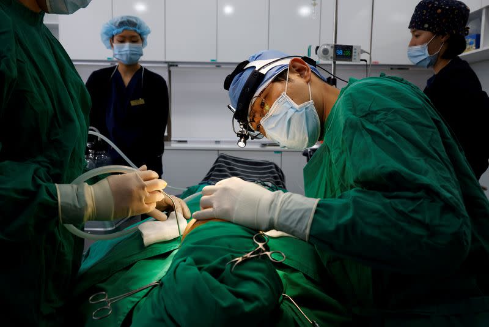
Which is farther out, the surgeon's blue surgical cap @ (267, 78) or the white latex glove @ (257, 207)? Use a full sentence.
Of the surgeon's blue surgical cap @ (267, 78) and the white latex glove @ (257, 207), the camera is farther from the surgeon's blue surgical cap.
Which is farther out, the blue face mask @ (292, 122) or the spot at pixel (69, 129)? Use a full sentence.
Of the blue face mask @ (292, 122) and the spot at pixel (69, 129), the camera is farther from the blue face mask @ (292, 122).
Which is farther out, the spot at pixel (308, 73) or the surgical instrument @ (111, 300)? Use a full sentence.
Of the spot at pixel (308, 73) and the surgical instrument @ (111, 300), the camera is farther from the spot at pixel (308, 73).
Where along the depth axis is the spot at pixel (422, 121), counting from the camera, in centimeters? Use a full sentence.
The spot at pixel (422, 121) has a depth from the camera of 103.1 cm.
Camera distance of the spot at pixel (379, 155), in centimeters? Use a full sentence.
Seen from the camera, the spot at pixel (379, 155) lies at a depth of 100.7 cm.
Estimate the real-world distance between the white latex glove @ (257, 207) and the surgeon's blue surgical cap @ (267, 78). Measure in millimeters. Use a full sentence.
The distance from the white latex glove @ (257, 207) to the surgeon's blue surgical cap @ (267, 78) is 359 mm.
